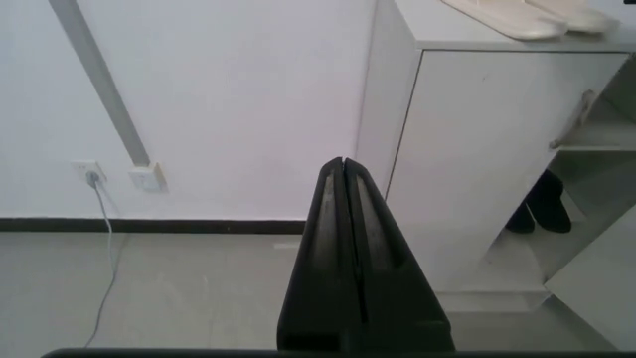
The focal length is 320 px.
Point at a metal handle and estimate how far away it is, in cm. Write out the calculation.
Pixel: (588, 99)
Opposite edges: (557, 149), (594, 93)
Apparent size = √((594 − 557)² + (149 − 93)²) = 67 px
Physical size ≈ 7.1 cm
Depth = focal length × physical size / apparent size = 320 × 7.1 / 67 = 33.9 cm
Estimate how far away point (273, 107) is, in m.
0.608
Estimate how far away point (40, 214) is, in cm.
80.9
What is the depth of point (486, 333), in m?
0.737
